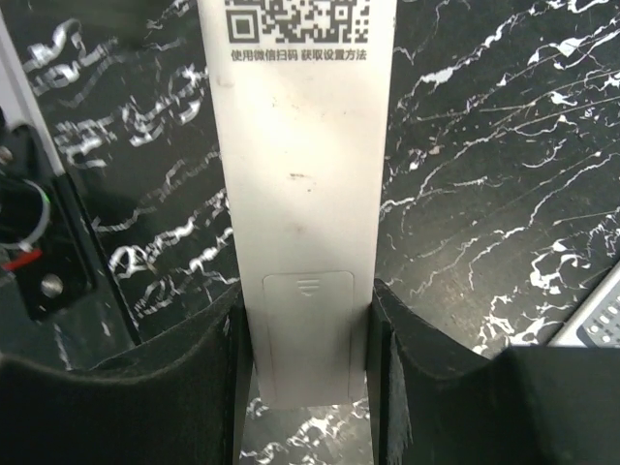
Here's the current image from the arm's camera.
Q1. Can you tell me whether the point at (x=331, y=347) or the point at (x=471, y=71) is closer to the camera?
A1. the point at (x=331, y=347)

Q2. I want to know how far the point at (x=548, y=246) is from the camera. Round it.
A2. 32 centimeters

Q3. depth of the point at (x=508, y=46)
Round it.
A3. 35 centimeters

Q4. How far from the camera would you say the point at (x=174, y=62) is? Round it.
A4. 42 centimeters

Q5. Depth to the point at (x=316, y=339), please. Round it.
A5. 12 centimeters

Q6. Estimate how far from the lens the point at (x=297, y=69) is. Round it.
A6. 8 centimeters

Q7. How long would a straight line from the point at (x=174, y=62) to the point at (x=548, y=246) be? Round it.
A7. 38 centimeters

